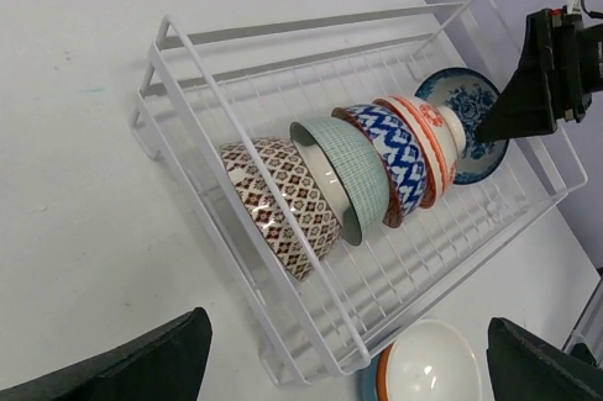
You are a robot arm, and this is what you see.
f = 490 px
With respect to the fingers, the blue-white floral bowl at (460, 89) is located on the right.
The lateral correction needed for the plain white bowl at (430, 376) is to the right.
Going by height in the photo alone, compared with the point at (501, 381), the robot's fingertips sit higher.
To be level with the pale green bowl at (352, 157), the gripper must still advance 205 mm.
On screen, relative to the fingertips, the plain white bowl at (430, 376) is lower.
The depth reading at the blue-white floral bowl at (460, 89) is 473 mm.
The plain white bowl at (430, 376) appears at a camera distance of 487 mm.
